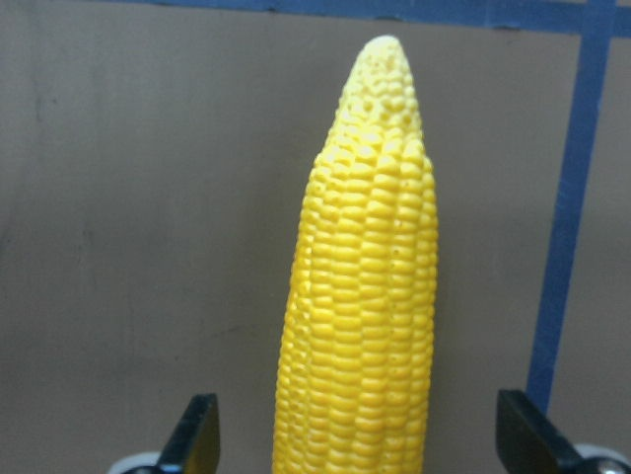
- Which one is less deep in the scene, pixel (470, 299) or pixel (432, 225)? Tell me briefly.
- Pixel (432, 225) is in front.
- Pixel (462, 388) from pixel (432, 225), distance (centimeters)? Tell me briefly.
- Just about 8 cm.
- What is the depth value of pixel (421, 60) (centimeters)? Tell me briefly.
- About 15 cm.
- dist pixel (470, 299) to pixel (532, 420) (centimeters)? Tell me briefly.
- About 5 cm.
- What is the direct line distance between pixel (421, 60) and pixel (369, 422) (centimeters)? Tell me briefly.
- About 12 cm.
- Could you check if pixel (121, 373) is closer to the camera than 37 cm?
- yes
